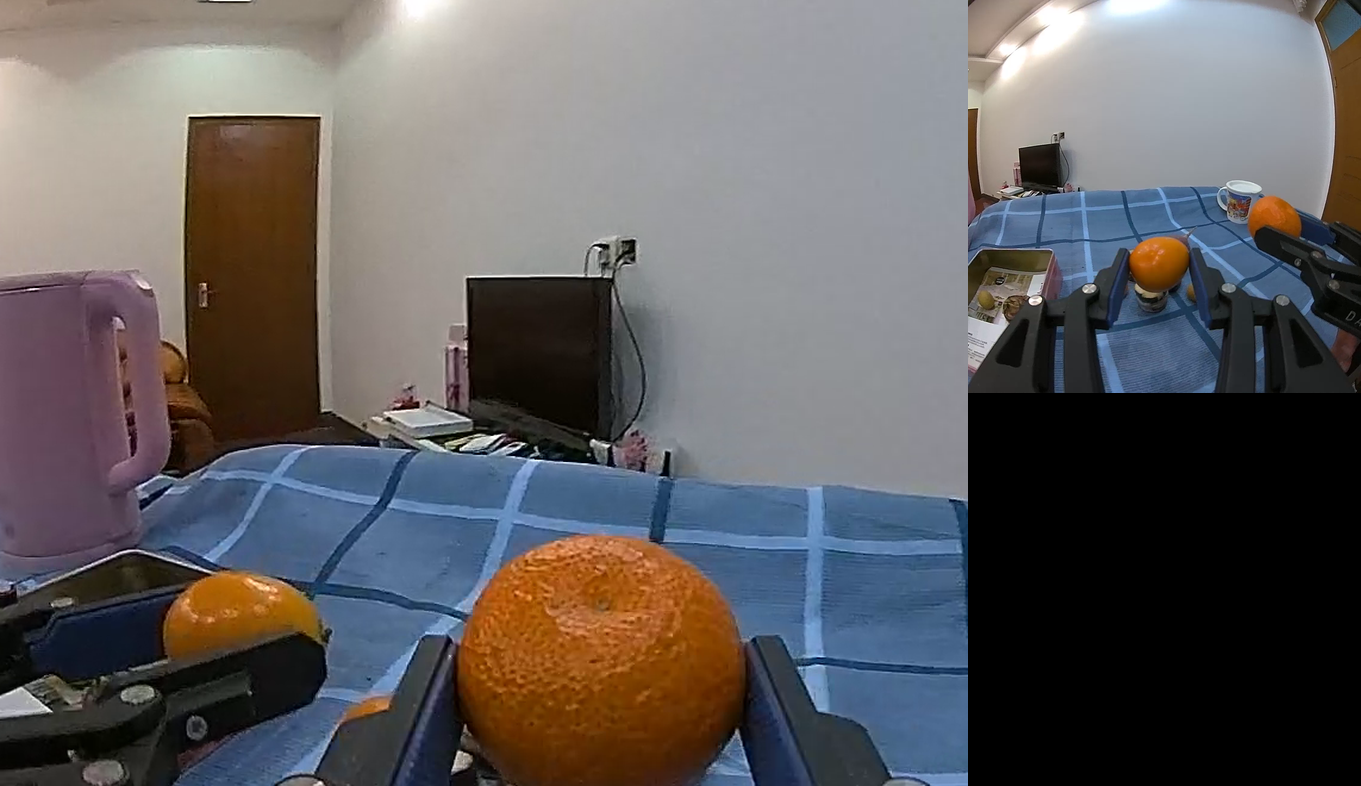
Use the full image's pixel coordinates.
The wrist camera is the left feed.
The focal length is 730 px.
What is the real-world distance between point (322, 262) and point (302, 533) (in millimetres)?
4280

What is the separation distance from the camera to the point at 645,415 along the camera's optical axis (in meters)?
1.969

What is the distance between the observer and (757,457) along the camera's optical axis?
1614 mm

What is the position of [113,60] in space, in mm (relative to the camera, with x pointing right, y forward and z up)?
(-2387, 3846, 2110)

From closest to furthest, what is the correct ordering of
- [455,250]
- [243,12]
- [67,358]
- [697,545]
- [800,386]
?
[697,545]
[67,358]
[800,386]
[455,250]
[243,12]

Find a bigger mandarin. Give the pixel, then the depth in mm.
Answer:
(603, 672), 94 mm

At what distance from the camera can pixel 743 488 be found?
1.551ft

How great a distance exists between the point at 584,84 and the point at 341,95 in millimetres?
2639

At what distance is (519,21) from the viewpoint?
7.954 ft

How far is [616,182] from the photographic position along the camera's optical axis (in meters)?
2.016

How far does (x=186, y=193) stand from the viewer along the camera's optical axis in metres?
4.165

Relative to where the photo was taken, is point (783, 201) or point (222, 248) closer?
point (783, 201)

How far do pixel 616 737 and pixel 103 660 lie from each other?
0.448 feet

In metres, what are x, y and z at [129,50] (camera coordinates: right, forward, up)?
(-2.305, 3.885, 2.179)

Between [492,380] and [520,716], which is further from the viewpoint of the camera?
[492,380]

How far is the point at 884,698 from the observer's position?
0.298m

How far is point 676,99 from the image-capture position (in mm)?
1772

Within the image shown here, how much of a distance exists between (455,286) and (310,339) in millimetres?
1917
